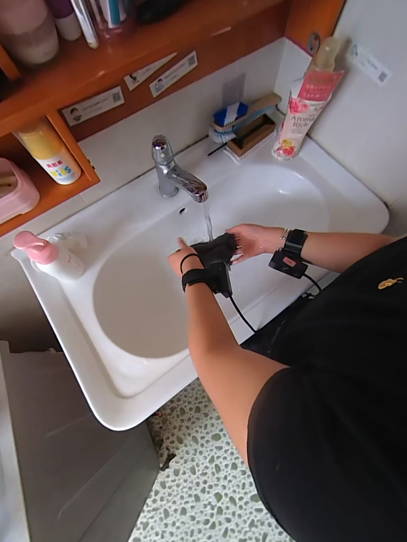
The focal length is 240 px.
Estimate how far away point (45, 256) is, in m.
0.46
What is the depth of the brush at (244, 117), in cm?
63.5
